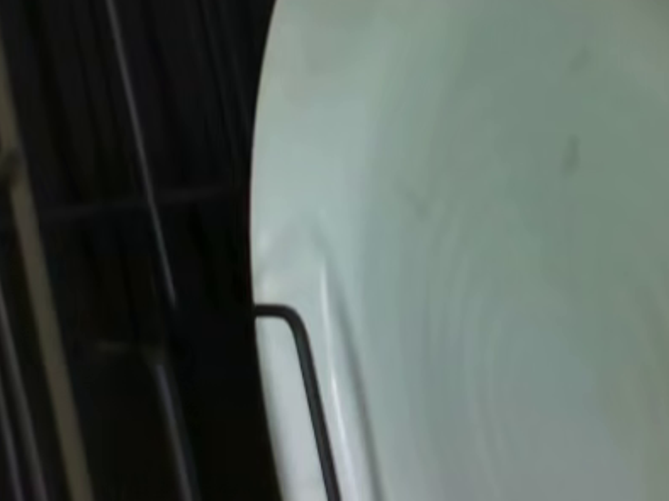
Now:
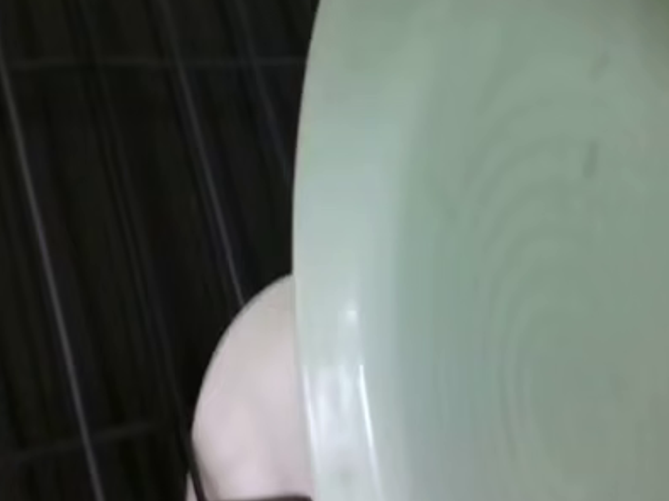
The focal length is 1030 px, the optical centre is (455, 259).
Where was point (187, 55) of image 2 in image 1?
out of view
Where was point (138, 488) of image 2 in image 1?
[207, 259]
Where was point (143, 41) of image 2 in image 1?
out of view
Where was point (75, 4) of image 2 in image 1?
out of view
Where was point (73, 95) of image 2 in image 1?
out of view
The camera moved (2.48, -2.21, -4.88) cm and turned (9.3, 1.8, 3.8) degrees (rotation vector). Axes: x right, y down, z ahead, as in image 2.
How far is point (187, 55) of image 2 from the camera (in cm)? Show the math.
In image 1: out of view, so can't triangulate
Depth by eye: about 39.4 cm
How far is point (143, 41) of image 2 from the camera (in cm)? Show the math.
In image 1: out of view, so can't triangulate
Depth by eye: about 38.4 cm
